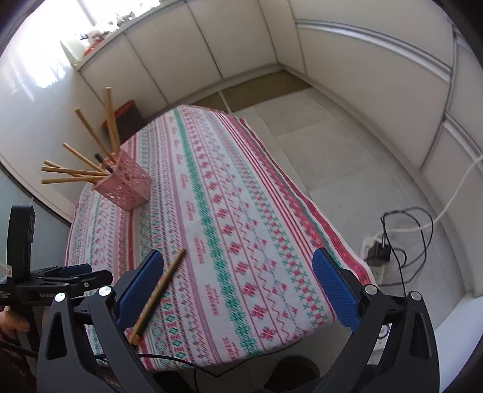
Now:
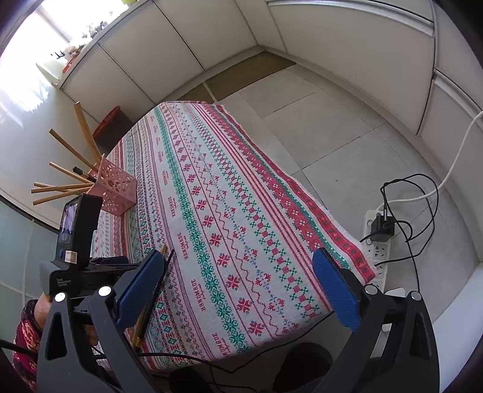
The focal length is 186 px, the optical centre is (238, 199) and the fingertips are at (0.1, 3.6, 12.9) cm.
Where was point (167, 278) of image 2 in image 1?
[178, 280]
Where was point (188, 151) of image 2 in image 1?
[210, 159]
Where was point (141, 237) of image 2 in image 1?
[152, 236]
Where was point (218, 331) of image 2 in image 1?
[229, 335]
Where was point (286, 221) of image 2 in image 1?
[305, 238]
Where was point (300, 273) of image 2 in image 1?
[314, 285]
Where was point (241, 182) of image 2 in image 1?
[264, 197]
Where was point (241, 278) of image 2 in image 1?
[258, 286]
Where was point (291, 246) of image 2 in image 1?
[308, 261]
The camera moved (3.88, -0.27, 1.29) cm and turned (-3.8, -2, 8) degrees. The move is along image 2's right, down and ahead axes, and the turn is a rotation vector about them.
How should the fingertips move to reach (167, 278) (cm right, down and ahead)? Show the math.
Match in image 1: (178, 280)
Lens distortion: too large to triangulate
Depth by eye ≈ 22.6 cm
Right of the camera ≈ -9.7 cm
Down from the camera ≈ 10.8 cm
From the fingertips = (right, down, depth) - fingertips = (-9.7, 10.8, 22.6) - (0.1, 3.6, 12.9) = (-9.8, 7.2, 9.7) cm
Between the fingers? no
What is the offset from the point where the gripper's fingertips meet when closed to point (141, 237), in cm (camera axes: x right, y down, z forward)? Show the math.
Match in image 1: (152, 236)
Lens distortion: too large to triangulate
Depth by eye ≈ 27.9 cm
Right of the camera ≈ -16.4 cm
Down from the camera ≈ 6.5 cm
From the fingertips = (right, down, depth) - fingertips = (-16.4, 6.5, 27.9) - (0.1, 3.6, 12.9) = (-16.5, 2.9, 15.0) cm
Between the fingers? no
